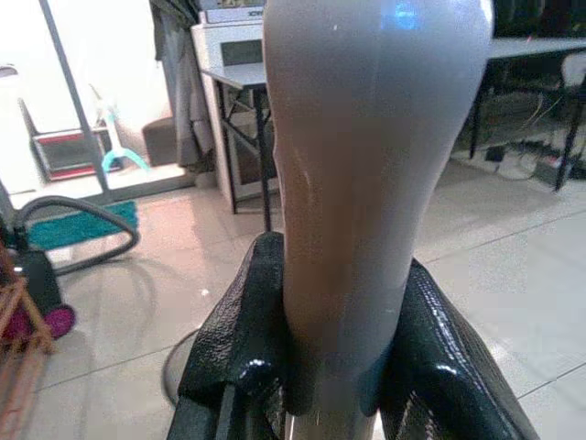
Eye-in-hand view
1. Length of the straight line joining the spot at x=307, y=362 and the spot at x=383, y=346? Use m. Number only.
0.013
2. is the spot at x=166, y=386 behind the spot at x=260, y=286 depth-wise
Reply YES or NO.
YES
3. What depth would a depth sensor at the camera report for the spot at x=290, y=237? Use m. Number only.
0.057
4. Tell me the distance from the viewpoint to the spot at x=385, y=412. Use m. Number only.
0.066
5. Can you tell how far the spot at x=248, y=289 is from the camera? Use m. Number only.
0.066
